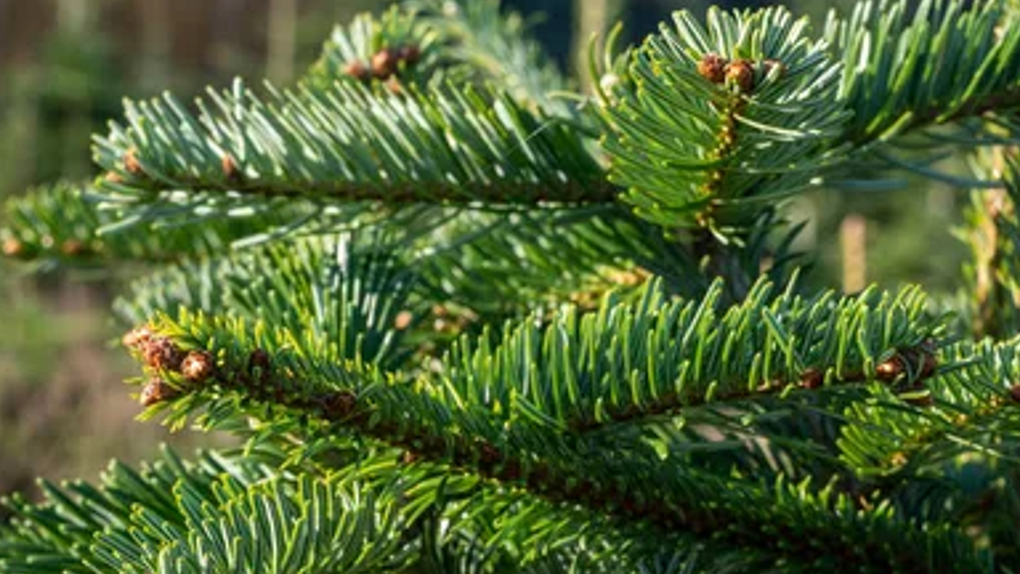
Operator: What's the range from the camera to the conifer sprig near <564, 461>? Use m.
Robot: 0.786
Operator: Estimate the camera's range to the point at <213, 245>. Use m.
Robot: 0.900
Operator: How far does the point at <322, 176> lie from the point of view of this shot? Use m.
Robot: 0.822
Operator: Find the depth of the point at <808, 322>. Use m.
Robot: 0.766
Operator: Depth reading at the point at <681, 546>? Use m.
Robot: 0.814
